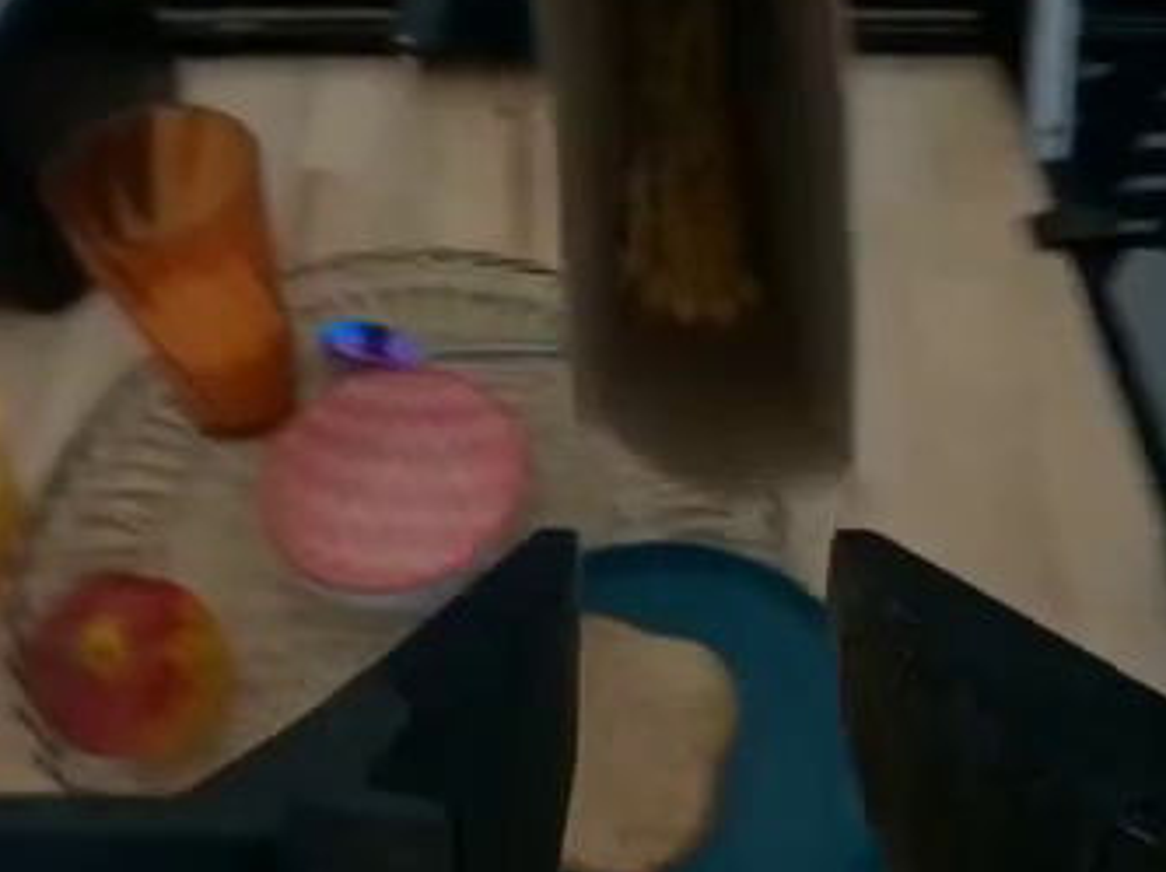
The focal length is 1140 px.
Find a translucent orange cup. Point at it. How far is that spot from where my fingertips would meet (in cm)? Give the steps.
Where the fingertips would meet: at (725, 595), depth ≈ 11.0 cm
Translucent orange cup: at (159, 176), depth ≈ 53.2 cm
Ahead = object depth - fingertip depth = 53.2 - 11.0 = 42.2 cm
Right of the fingertips ≈ -22.7 cm
Down from the fingertips ≈ -12.3 cm
Total distance = sqrt(ahead^2 + right^2 + down^2) = sqrt(42.2^2 + (-22.7)^2 + (-12.3)^2) = 49.5 cm
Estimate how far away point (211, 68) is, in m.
0.79
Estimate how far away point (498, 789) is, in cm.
6.9
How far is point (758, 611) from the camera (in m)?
0.52
